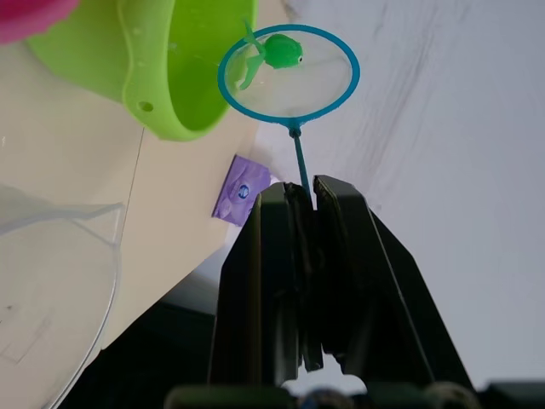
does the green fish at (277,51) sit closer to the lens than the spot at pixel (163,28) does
No
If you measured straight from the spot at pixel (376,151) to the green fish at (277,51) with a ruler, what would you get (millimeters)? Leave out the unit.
555
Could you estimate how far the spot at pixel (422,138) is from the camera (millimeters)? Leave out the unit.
661
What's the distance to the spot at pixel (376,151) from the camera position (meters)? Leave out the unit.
0.691
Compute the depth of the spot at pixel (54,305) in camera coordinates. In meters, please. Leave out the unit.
0.295
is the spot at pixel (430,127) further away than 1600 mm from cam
No
